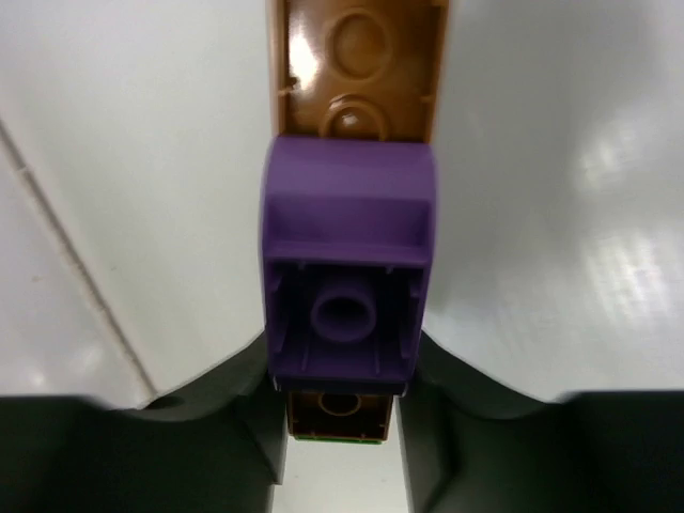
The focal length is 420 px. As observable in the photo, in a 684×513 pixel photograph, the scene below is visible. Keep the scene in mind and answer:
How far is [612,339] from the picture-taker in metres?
0.152

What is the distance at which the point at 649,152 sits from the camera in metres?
0.129

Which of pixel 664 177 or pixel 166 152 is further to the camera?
pixel 166 152

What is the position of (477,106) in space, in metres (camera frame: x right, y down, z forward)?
(0.044, -0.053, 0.144)

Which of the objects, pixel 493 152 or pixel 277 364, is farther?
pixel 493 152

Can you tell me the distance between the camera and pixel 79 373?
0.988 ft

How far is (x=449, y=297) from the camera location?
0.564 feet

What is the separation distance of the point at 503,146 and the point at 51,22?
0.731 ft

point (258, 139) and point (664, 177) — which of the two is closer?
point (664, 177)

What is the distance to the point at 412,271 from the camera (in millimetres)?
81

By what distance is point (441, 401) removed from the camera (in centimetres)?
7.4

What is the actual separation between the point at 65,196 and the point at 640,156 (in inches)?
11.19

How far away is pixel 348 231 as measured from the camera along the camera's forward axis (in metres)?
0.076

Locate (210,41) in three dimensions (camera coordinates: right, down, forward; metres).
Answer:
(-0.059, -0.092, 0.175)

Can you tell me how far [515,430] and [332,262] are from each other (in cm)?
4.1

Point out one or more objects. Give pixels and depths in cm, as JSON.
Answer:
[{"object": "purple lego", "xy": [347, 246], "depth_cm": 7.7}, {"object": "brown lego", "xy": [358, 53], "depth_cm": 7.6}]

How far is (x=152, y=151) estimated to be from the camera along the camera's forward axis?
20.8 centimetres

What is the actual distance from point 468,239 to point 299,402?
0.090 meters
